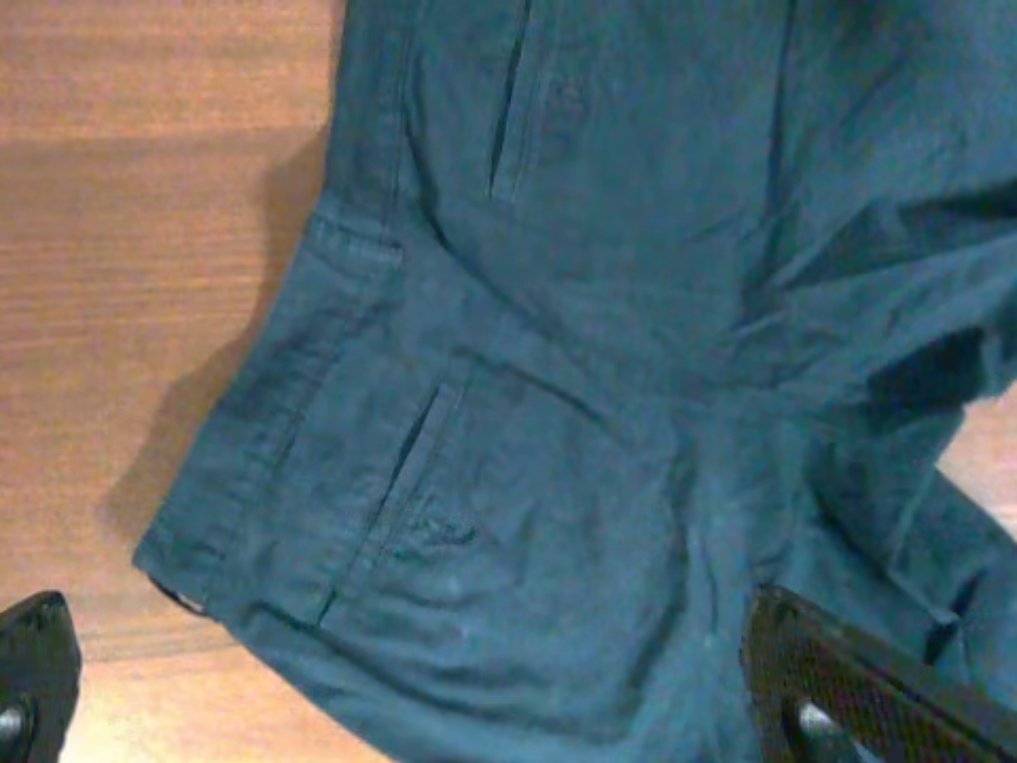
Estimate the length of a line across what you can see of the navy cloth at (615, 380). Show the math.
Actual size ≈ 41.2 cm
Opposite edges: (234, 380), (1013, 380)
Size in pixels = 1013 − 234 = 779 px
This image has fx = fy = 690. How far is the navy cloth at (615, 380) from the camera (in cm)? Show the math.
Depth = focal length × actual size ÷ size in pixels = 690 × 41.2 ÷ 779 = 36.5 cm
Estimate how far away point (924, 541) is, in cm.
36.9
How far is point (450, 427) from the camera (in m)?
0.363
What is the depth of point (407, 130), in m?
0.372
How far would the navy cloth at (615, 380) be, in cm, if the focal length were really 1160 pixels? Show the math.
Depth = focal length × actual size ÷ size in pixels = 1160 × 41.2 ÷ 779 = 61.4 cm
